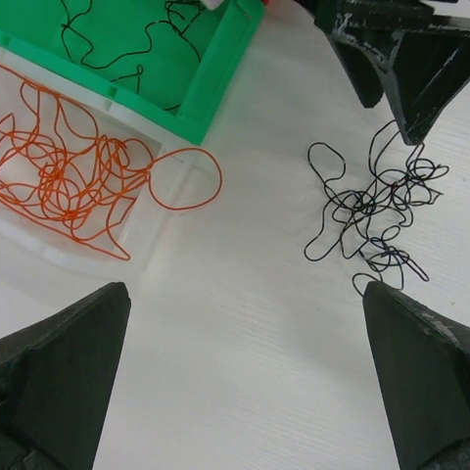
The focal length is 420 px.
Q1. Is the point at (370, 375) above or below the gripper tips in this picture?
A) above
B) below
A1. B)

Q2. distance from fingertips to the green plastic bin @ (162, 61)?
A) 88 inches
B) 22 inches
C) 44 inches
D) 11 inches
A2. D)

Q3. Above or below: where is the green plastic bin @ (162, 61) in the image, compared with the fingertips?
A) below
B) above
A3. B)

